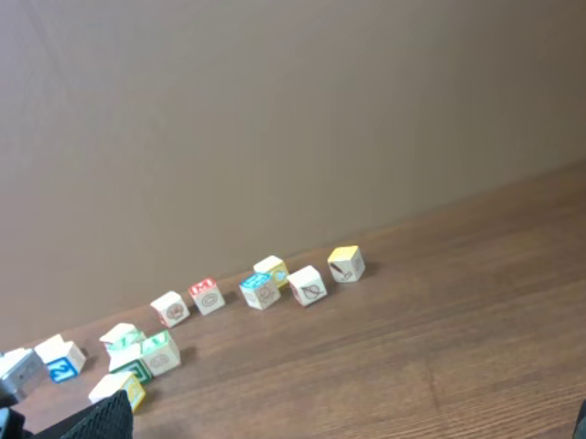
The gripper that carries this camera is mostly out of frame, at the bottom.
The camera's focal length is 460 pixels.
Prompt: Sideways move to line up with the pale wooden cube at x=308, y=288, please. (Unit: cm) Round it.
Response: I'd say 5 cm to the left.

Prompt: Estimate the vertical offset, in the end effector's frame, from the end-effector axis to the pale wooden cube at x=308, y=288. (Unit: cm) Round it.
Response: Shift 17 cm down.

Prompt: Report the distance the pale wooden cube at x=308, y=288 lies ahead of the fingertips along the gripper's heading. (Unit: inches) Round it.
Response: Something like 15 in.

